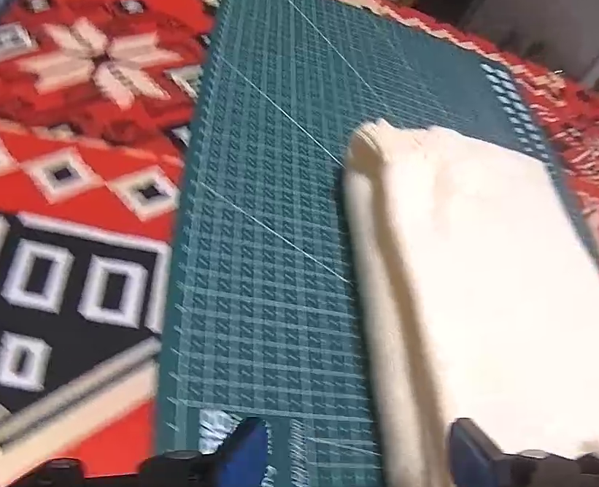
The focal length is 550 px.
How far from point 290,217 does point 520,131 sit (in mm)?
265

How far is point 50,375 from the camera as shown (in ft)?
0.601

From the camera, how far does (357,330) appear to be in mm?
243

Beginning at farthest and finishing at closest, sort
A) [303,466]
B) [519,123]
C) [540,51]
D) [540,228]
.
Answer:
[540,51] > [519,123] > [540,228] > [303,466]

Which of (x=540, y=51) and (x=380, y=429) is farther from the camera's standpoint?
(x=540, y=51)

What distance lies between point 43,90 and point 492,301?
0.257 m

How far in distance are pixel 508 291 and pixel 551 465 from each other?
0.485 feet

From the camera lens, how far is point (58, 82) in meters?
0.279

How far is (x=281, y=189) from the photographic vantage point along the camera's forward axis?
282 mm

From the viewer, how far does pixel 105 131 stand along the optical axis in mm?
269

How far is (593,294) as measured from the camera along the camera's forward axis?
0.251 meters

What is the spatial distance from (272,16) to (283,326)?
0.910 ft

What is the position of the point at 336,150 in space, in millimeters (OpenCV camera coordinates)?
(22, -56, 322)

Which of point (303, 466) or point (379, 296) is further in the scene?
point (379, 296)

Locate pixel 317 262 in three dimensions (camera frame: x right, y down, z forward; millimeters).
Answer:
(8, 9, 261)

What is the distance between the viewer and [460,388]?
187 mm

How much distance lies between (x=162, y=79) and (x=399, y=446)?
9.62 inches

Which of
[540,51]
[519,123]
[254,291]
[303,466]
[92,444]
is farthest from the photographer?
[540,51]

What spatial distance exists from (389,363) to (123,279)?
0.115 m

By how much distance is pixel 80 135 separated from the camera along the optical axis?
0.856 feet

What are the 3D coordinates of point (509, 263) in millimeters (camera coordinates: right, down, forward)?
(98, 8, 241)

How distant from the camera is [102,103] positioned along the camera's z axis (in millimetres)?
280

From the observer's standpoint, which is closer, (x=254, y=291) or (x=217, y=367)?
(x=217, y=367)
